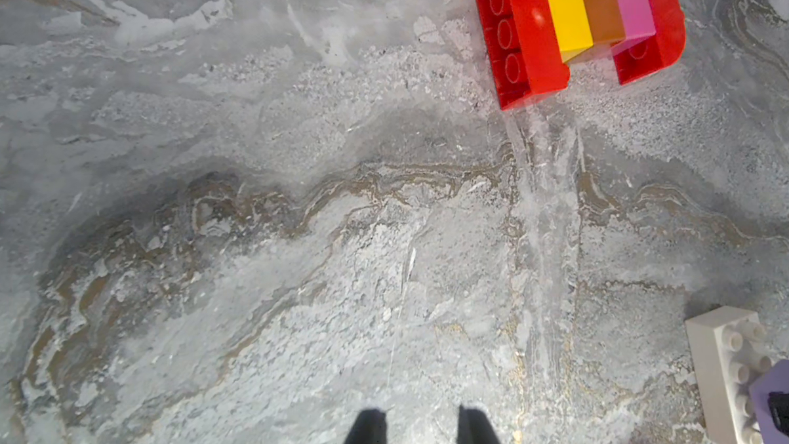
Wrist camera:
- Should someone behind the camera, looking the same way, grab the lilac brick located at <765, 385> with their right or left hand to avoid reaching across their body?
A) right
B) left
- A) right
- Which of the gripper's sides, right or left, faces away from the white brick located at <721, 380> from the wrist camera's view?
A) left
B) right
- A) left
